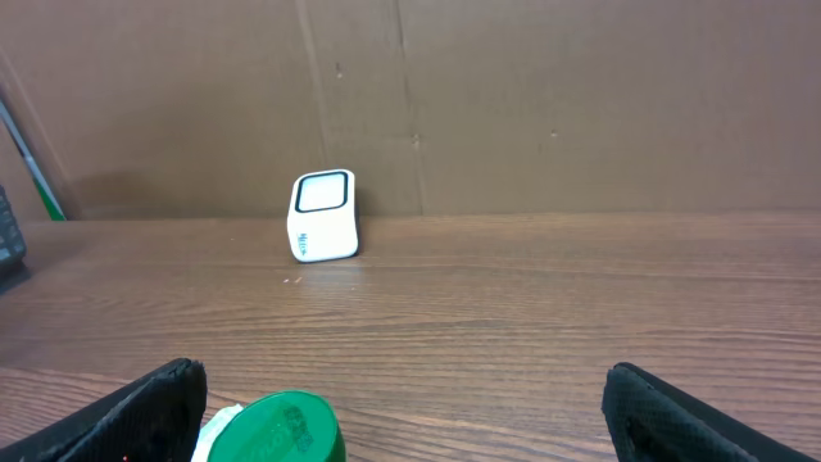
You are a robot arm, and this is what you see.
The horizontal and vertical correction to target the green cap located at (284, 429) is 6.5 cm left and 11.4 cm down.
The axial distance from the jaws to the green cap located at (284, 429) is 8.1 cm.
